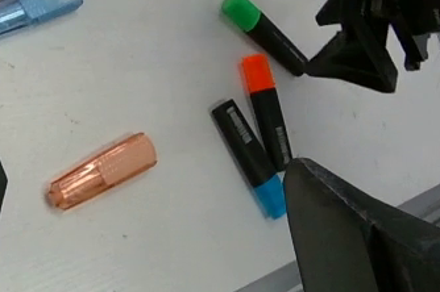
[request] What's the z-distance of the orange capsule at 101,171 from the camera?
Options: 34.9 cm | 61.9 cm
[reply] 34.9 cm
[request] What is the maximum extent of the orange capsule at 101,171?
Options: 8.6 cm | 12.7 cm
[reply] 8.6 cm
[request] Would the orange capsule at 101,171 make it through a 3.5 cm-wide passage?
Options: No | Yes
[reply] Yes
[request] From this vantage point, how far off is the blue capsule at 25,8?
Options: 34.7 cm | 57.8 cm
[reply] 34.7 cm
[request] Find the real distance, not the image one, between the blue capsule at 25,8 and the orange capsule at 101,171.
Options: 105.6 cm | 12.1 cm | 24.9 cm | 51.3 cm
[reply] 12.1 cm
